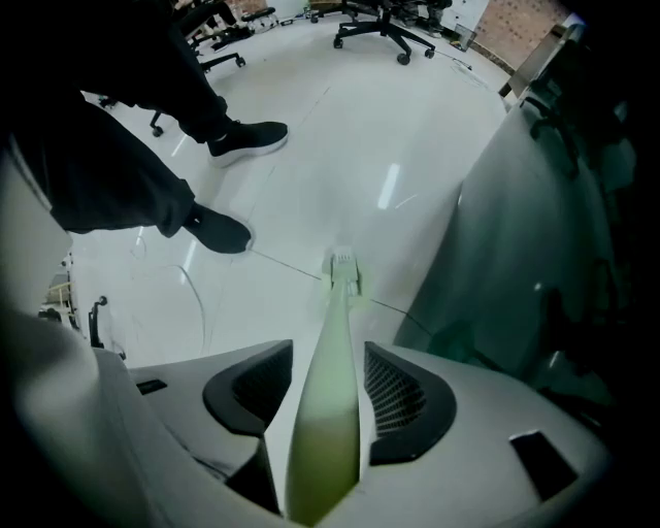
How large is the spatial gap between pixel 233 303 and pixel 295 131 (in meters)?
0.764

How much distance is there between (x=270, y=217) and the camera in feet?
1.750

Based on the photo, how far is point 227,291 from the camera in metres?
0.544

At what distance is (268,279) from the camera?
1.754 feet

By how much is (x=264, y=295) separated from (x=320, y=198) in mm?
403

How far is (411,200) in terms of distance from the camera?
51.4 centimetres

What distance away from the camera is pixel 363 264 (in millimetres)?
515

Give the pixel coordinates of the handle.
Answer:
(333,351)

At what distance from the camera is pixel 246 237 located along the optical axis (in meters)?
0.504

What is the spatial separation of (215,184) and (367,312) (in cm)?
82.0

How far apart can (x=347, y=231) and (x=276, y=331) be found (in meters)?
0.443

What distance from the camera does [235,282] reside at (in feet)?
1.775

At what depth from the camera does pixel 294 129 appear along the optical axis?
1.777ft

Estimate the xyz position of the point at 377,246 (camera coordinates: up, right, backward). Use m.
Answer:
(0.066, 0.162, -0.518)

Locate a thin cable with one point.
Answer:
(300, 270)

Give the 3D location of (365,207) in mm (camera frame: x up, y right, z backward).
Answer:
(206, 123, -522)
